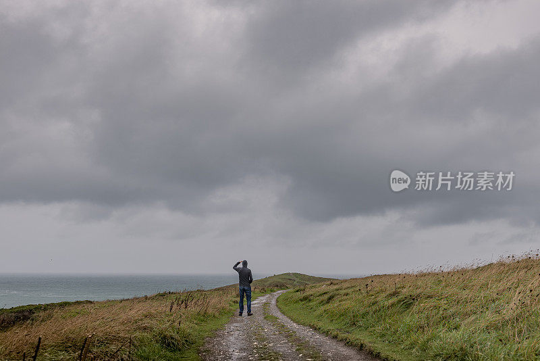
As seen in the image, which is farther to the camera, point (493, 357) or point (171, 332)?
point (171, 332)

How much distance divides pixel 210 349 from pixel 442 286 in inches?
530

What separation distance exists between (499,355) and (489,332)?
2227 millimetres

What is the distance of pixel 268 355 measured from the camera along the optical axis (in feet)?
36.2

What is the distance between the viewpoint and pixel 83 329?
10398 mm

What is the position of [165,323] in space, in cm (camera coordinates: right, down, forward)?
(-462, 628, 1365)

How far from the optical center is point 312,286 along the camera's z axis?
45656 mm

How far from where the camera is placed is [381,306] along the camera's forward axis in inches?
674

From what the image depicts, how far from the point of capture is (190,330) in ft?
47.8

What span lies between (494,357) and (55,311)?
42856 mm

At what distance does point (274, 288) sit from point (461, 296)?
5587 cm

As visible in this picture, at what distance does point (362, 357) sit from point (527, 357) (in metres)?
4.78

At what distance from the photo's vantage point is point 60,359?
27.6ft

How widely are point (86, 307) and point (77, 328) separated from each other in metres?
28.2

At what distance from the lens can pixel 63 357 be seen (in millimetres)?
8523

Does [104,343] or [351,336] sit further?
[351,336]

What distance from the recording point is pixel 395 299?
16.9 m

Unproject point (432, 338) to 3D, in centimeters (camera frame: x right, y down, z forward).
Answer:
(589, 572, 1127)

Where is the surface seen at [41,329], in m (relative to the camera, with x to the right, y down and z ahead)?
(-7.60, 4.95, 10.32)

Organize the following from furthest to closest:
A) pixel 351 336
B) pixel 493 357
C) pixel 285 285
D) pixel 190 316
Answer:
pixel 285 285
pixel 190 316
pixel 351 336
pixel 493 357

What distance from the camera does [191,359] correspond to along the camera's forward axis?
1083 cm

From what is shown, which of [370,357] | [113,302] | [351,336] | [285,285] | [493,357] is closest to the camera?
[493,357]

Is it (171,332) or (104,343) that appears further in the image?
(171,332)
